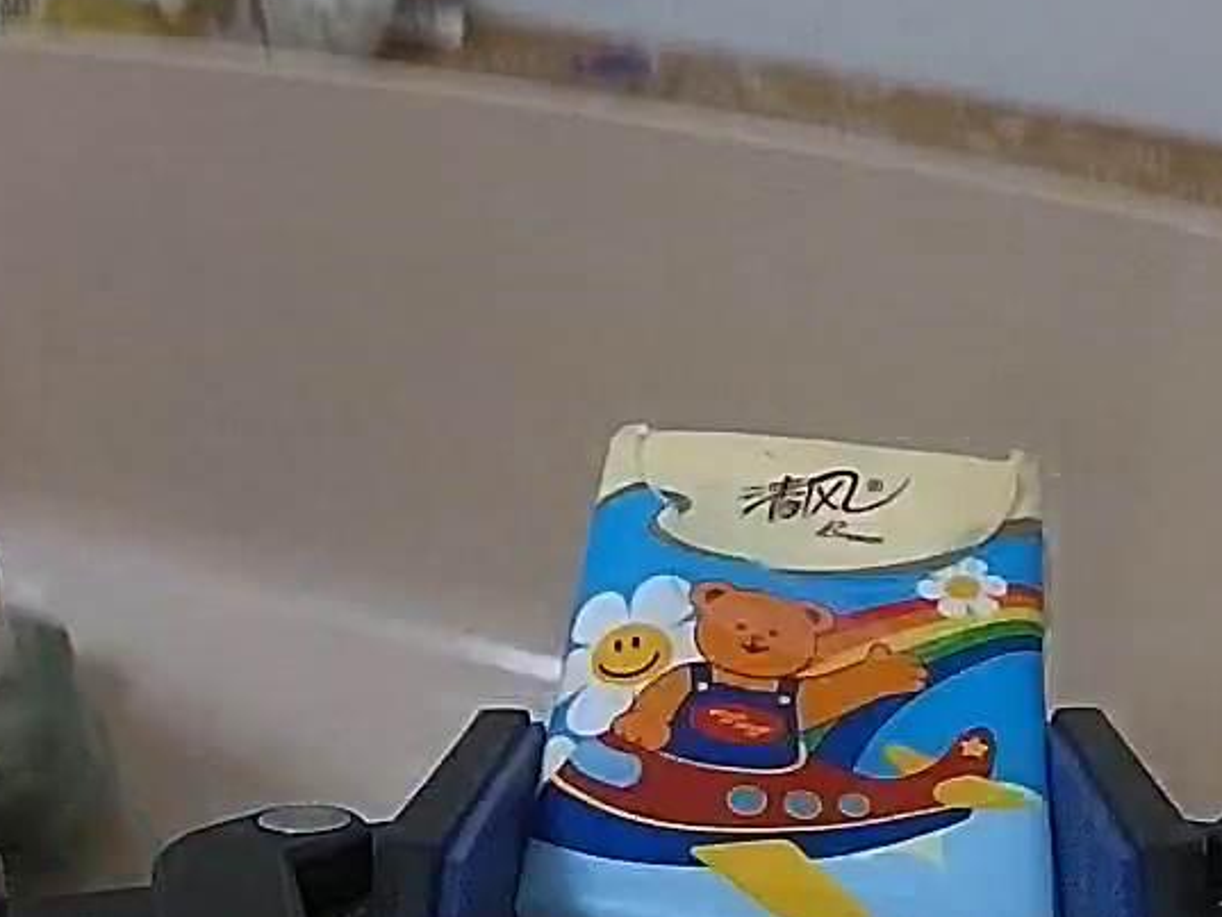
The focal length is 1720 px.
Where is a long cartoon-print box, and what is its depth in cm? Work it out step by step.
Position in the image: (786, 831)
Edge pixels: (547, 733), (1044, 761)
Apparent size = √((1044 − 547)² + (761 − 733)²) = 498 px
Real size ≈ 3.9 cm
Depth = focal length × real size / apparent size = 1720 × 3.9 / 498 = 13.5 cm
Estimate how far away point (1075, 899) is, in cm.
11.6
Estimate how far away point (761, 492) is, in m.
0.151
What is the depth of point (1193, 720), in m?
0.273
